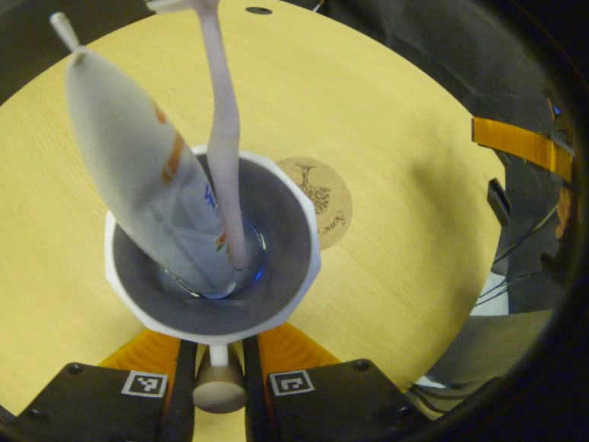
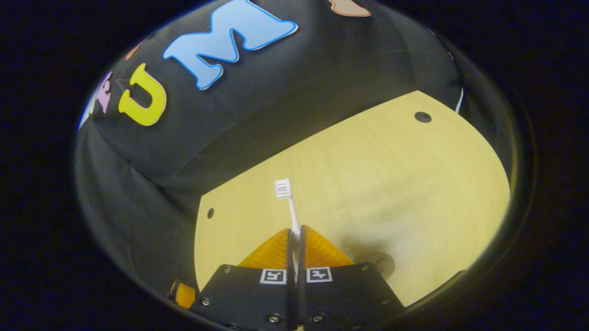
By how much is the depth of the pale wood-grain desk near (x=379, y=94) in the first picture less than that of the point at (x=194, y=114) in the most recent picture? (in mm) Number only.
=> 101
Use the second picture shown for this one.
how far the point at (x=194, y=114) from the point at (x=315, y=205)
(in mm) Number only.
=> 532
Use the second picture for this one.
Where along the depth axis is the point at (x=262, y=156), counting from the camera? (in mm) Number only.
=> 602
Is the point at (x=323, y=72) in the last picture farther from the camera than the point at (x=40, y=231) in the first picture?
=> Yes
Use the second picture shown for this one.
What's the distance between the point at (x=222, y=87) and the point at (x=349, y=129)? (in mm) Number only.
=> 424
